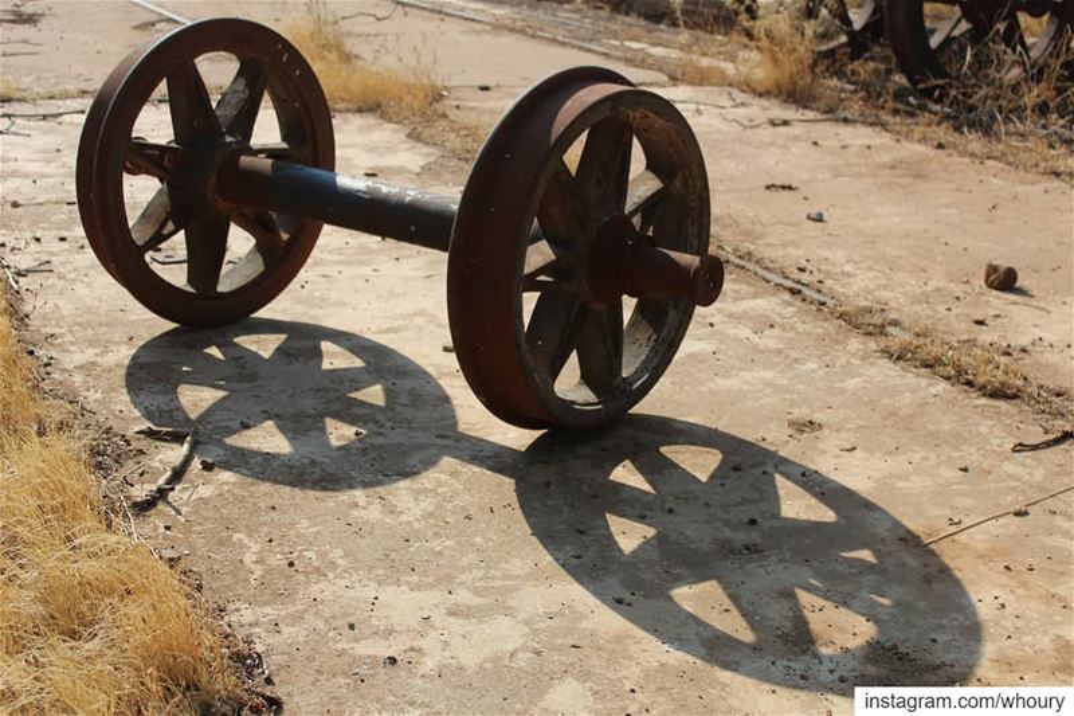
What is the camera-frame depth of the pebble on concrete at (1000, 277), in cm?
616.8
